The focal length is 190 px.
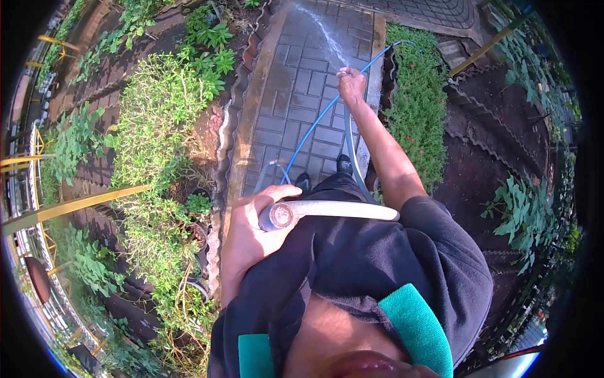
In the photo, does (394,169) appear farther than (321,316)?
Yes

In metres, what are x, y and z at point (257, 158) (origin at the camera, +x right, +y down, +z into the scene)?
(-0.264, -0.185, 1.318)

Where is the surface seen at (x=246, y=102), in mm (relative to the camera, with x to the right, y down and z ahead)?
(-342, -581, 1243)

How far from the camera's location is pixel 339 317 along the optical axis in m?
0.15

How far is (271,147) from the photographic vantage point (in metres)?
1.29

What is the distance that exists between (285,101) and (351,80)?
0.91 metres

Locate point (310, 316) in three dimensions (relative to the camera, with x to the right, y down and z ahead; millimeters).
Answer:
(14, 127, 156)

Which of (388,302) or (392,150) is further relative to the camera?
(392,150)

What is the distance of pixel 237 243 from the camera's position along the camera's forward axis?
0.21 metres

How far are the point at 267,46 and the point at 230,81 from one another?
40.2 cm

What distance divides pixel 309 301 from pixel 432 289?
123mm

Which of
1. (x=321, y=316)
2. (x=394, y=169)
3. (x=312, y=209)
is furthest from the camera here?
(x=394, y=169)

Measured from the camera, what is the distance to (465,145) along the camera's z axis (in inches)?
43.68

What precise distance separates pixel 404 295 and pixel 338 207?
122 millimetres

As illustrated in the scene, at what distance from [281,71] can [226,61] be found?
40.6cm

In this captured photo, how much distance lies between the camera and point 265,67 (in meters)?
1.19

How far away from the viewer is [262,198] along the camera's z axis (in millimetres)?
215

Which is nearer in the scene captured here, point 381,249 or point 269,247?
point 381,249

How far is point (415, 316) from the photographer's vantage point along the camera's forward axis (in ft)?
0.33

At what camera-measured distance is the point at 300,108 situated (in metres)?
1.23

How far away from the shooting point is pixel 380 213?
22.5 centimetres

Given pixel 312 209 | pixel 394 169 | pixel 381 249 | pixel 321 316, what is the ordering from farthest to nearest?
1. pixel 394 169
2. pixel 312 209
3. pixel 381 249
4. pixel 321 316

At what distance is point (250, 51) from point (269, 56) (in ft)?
0.49
